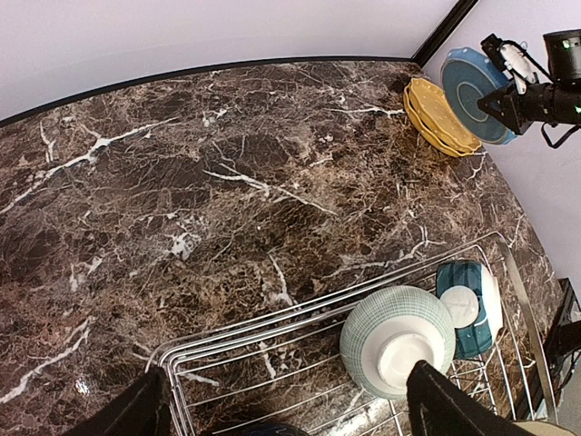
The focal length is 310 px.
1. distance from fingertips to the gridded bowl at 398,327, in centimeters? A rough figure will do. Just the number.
16
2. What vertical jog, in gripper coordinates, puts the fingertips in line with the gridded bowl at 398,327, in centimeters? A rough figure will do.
down 8
